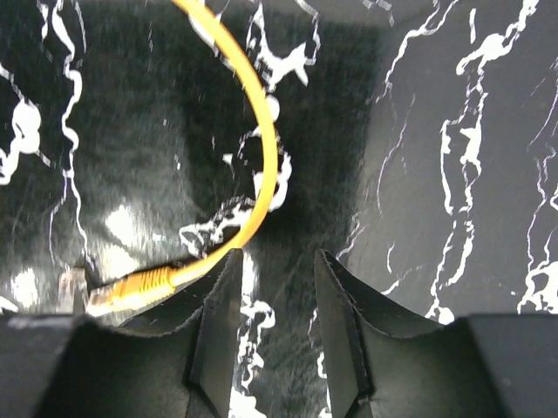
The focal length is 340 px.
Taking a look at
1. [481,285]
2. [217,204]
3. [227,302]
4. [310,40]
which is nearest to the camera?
[227,302]

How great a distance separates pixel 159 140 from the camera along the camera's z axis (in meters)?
0.147

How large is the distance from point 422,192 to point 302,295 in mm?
79

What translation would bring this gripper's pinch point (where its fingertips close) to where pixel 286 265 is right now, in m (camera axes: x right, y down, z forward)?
(0.004, 0.007, 0.022)

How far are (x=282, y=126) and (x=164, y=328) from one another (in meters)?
0.102

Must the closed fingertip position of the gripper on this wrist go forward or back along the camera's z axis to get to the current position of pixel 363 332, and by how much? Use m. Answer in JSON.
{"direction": "back", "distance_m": 0.084}

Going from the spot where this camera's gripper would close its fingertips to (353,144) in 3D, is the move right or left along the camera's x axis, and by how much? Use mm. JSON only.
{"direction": "right", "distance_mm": 33}

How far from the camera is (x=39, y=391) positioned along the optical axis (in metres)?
0.030

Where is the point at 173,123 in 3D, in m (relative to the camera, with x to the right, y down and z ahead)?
(-0.046, -0.038, 0.144)

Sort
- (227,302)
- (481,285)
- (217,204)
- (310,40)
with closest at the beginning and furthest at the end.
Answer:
(227,302)
(310,40)
(217,204)
(481,285)

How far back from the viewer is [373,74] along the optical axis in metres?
0.141

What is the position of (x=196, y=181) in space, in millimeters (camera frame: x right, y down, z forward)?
(-39, -14, 154)

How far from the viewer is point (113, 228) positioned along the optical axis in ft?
0.527

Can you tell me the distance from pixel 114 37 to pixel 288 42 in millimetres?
68

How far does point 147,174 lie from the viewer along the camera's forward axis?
15.2 cm

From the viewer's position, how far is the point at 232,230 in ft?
0.536

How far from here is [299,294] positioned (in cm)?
17.8

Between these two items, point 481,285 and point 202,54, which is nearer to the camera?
point 202,54

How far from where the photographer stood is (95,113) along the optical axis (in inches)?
5.58

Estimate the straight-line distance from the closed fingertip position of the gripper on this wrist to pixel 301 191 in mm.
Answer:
32

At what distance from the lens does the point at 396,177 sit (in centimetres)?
15.7

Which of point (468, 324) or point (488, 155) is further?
point (488, 155)

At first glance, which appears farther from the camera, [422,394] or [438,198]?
[438,198]

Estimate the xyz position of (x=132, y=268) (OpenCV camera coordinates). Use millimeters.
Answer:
(-74, 28, 169)

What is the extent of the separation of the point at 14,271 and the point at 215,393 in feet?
0.461

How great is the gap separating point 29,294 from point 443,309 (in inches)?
8.54

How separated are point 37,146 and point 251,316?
5.03 inches
